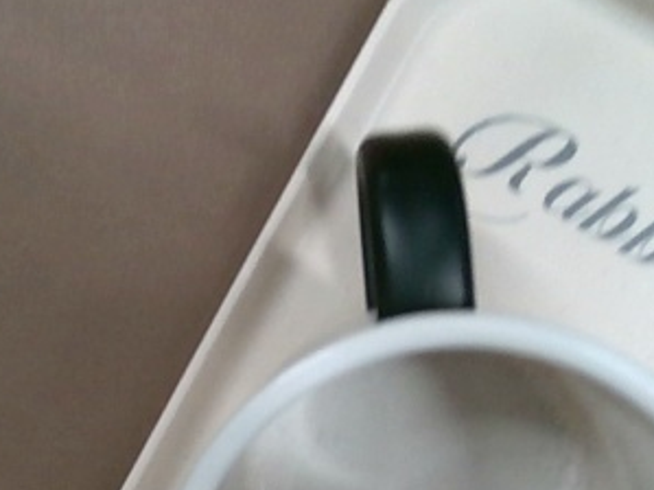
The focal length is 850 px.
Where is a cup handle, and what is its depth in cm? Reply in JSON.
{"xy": [416, 243], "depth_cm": 13.5}
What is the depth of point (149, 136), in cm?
20.9
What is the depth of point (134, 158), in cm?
21.0
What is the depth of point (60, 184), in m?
0.212
